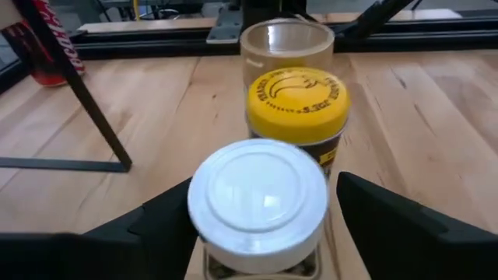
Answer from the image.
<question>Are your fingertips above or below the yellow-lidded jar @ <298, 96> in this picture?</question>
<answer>below</answer>
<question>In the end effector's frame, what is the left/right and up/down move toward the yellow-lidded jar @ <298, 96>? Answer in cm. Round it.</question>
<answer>right by 1cm; up by 4cm</answer>
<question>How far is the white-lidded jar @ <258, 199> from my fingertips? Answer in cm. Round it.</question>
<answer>3cm</answer>
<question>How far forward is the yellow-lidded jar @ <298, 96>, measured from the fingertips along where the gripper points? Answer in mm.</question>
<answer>14mm</answer>
